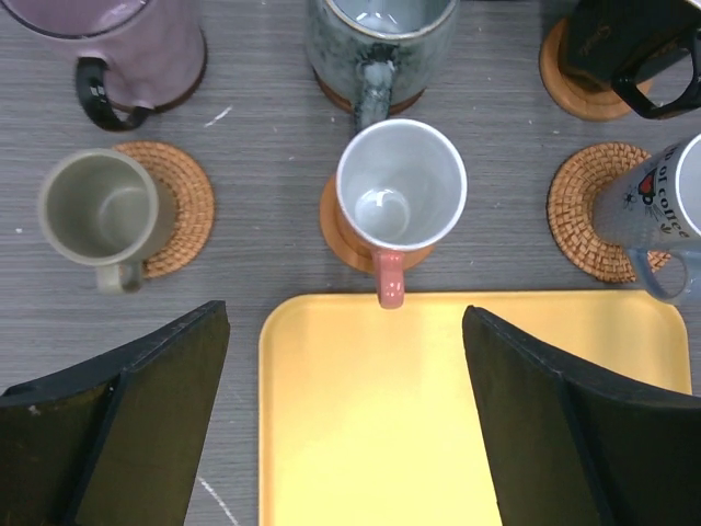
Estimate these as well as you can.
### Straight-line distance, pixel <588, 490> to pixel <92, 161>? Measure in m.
Straight line: 0.277 m.

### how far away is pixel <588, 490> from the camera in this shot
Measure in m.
It's 0.073 m away.

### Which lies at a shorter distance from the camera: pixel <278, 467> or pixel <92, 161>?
It's pixel <92, 161>.

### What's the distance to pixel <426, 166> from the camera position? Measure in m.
Looks like 0.252 m.

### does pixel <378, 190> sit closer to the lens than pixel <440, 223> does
No

